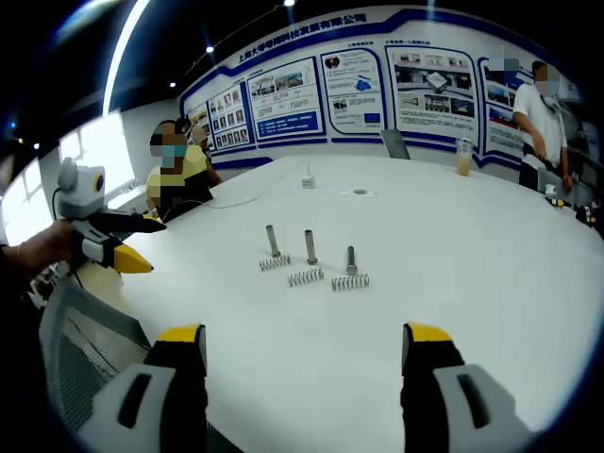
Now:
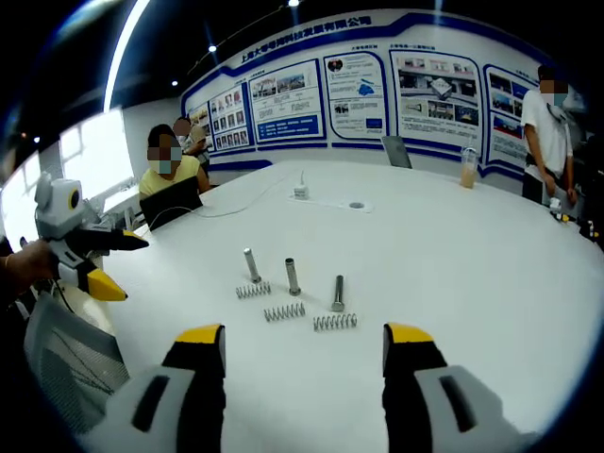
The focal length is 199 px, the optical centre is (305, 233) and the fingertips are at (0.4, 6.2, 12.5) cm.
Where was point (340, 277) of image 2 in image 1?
[351, 248]
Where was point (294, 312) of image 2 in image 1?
[314, 276]
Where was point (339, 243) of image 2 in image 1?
[347, 223]
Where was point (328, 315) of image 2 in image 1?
[344, 276]
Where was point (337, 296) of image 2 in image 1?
[350, 262]
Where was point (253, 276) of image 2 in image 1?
[273, 251]
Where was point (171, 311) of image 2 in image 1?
[189, 289]
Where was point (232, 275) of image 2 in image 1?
[253, 252]
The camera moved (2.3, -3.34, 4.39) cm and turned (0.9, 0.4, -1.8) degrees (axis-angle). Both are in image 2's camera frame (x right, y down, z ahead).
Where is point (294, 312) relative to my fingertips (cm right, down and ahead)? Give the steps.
Same point in image 1: (314, 276)
Lens distortion: too large to triangulate
Depth: about 24.5 cm
Right of the camera: about -1.3 cm
Down from the camera: about 10.4 cm
From the fingertips = (right, down, depth) - fingertips = (-1.3, 10.4, 24.5) - (0.4, 6.2, 12.5) = (-1.7, 4.2, 12.0) cm
Between the fingers? no
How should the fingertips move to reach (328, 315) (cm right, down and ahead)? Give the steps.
Same point in image 1: (344, 276)
Lens distortion: too large to triangulate
Depth: about 23.6 cm
Right of the camera: about 3.0 cm
Down from the camera: about 10.5 cm
From the fingertips = (right, down, depth) - fingertips = (3.0, 10.5, 23.6) - (0.4, 6.2, 12.5) = (2.6, 4.3, 11.1) cm
Between the fingers? no
